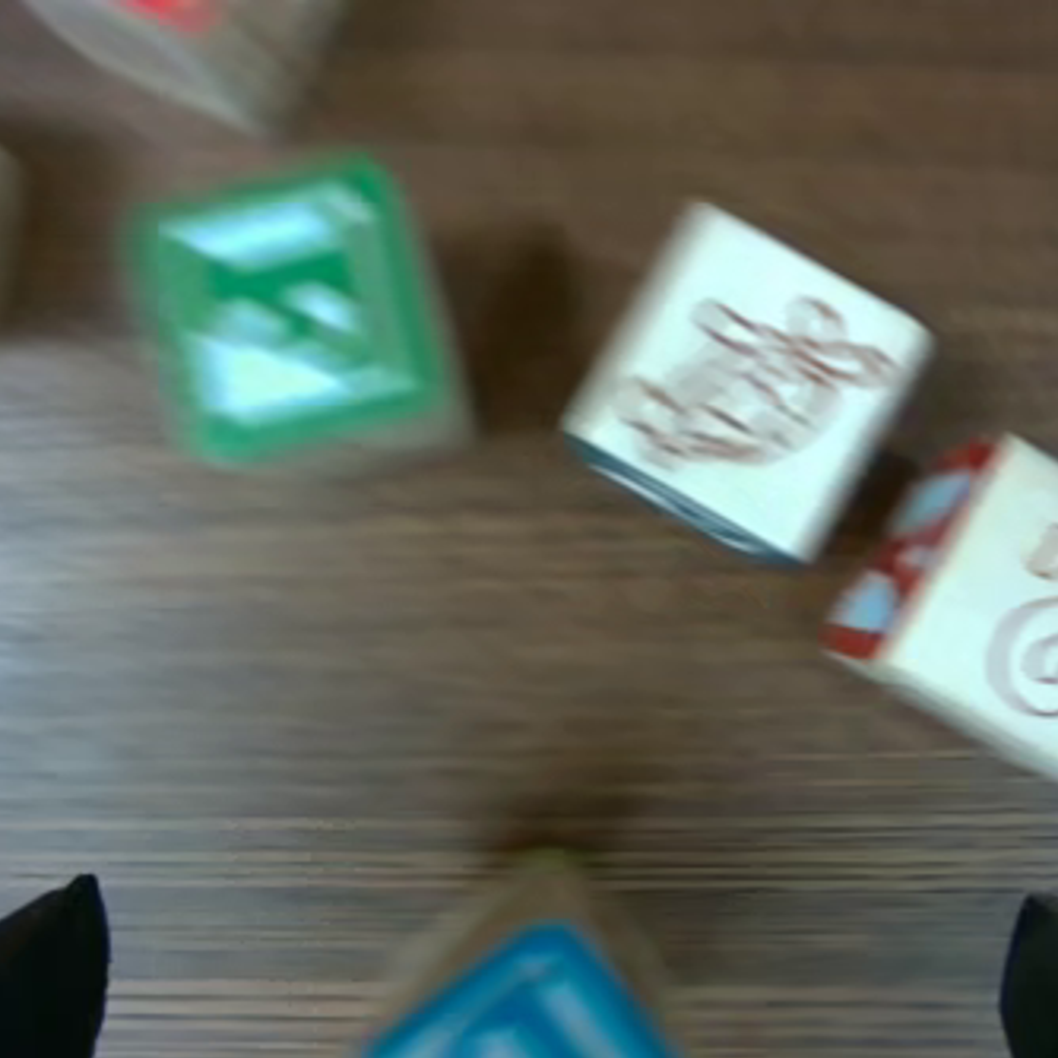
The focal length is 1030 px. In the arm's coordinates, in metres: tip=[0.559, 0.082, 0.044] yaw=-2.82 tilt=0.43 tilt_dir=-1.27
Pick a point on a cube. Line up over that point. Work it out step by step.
Cube: at (1031, 606)
Where the gripper would land: (552, 808)
Gap right in the image ≈ 0.054 m
Gap up in the image ≈ 0.030 m
Image right, in the arm's axes = (cos(yaw), sin(yaw)) = (cos(-2.82), sin(-2.82)) = (-0.949, -0.316)
Image up, in the arm's axes = (-sin(yaw), cos(yaw)) = (0.316, -0.949)
Move = gap right × image right + gap up × image up = 0.054 × (-0.949, -0.316) + 0.030 × (0.316, -0.949) = (-0.042, -0.046) m
Target = tip + move = (0.559, 0.082) + (-0.042, -0.046) = (0.517, 0.036) m
Length of the move = √((-0.042)² + (-0.046)²) = 0.062 m
Lined up before the move (within 0.02 m)? 0.062 ≥ 0.02, so no
